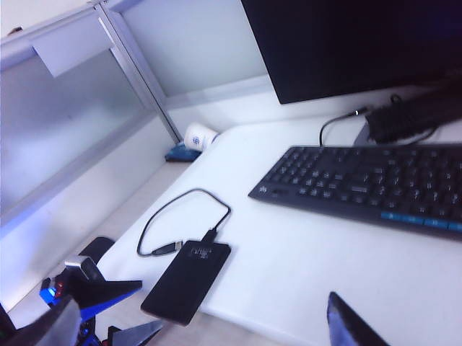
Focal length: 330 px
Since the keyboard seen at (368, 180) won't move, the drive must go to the right in the image to meet it.
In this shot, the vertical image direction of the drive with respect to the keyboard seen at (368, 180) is down.
